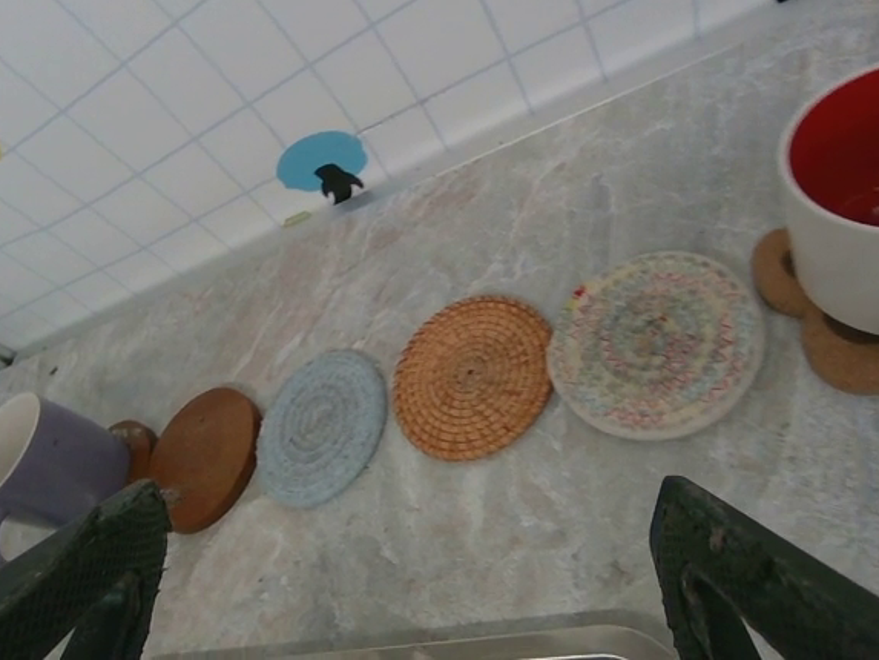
Query: I'd like the distance from the camera to the cork coaster at pixel (471, 376).
Result: 35.8 centimeters.
Query: I'd like the distance from the camera to the patterned coaster at pixel (655, 352).
Result: 30.3 centimeters.
Query: I'd like the distance from the camera to the white cup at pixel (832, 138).
Result: 24.8 centimeters.
Query: What lateral correction lines the TCP up with the patterned coaster at pixel (655, 352)?
Result: Right 12.7 centimeters.
Query: how much do i slide the jaws over and up or down so they're lined up on the white cup
Result: Right 17.7 centimeters, then up 2.2 centimeters.
Query: How far should the hand move laterally to line up with the cork coaster at pixel (471, 376)?
Result: Right 4.0 centimeters.
